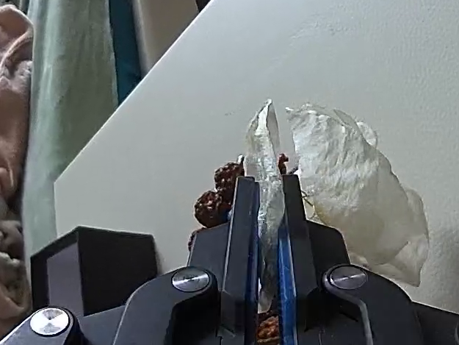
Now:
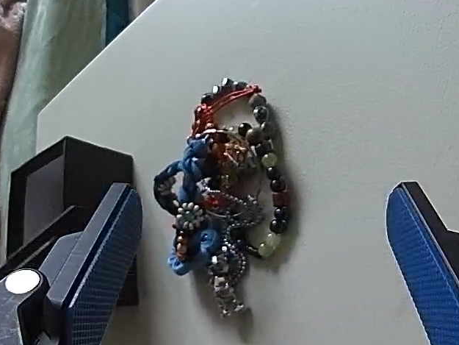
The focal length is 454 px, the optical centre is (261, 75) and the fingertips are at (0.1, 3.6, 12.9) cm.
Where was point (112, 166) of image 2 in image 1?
[131, 248]
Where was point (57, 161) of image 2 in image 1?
[73, 250]
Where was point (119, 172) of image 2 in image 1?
[139, 253]
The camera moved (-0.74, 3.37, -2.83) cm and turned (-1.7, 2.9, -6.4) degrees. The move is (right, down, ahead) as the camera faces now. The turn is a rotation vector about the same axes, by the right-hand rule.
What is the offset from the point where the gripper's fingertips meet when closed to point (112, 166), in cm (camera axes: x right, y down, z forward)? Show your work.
Match in image 1: (131, 248)
Lens distortion: too large to triangulate
Depth ≈ 31.2 cm
Right of the camera ≈ -10.8 cm
Down from the camera ≈ 6.6 cm
Offset = (right, down, depth) - fingertips = (-10.8, 6.6, 31.2) - (0.1, 3.6, 12.9) = (-10.9, 3.0, 18.3) cm
Between the fingers? no
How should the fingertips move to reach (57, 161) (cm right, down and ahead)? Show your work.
Match in image 1: (73, 250)
Lens distortion: too large to triangulate
Depth ≈ 32.7 cm
Right of the camera ≈ -16.0 cm
Down from the camera ≈ 6.7 cm
Offset = (right, down, depth) - fingertips = (-16.0, 6.7, 32.7) - (0.1, 3.6, 12.9) = (-16.1, 3.1, 19.8) cm
Between the fingers? no
